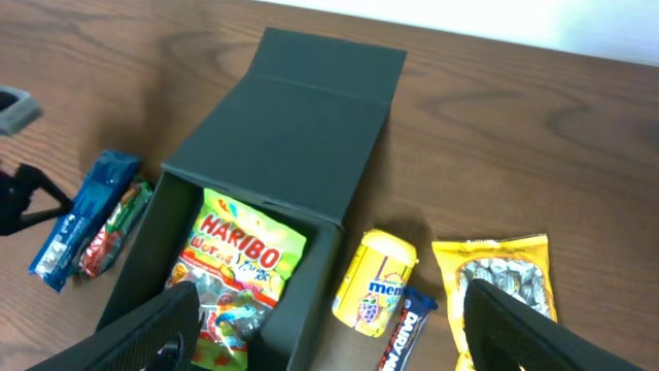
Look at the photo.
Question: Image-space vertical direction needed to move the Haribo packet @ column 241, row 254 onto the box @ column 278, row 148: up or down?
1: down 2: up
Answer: 2

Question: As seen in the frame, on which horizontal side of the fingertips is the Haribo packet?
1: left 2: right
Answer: 1

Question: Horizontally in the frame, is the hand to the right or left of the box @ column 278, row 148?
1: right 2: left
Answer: 1

